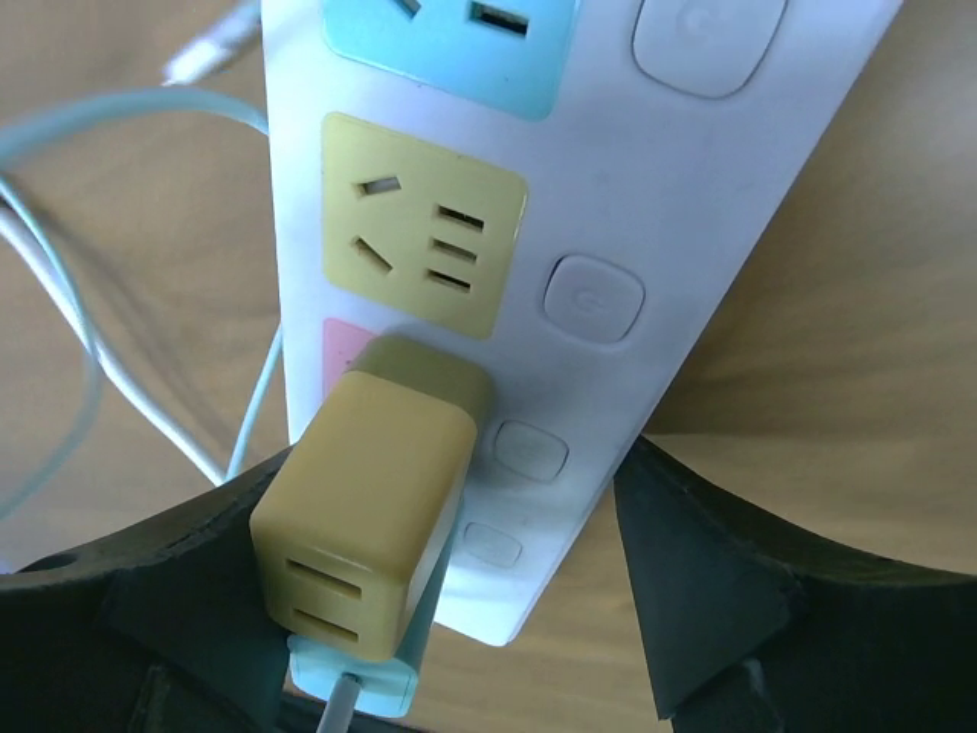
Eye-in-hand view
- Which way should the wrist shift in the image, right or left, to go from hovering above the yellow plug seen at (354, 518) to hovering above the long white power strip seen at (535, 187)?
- right
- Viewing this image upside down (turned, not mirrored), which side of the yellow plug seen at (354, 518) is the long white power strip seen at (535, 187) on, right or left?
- left
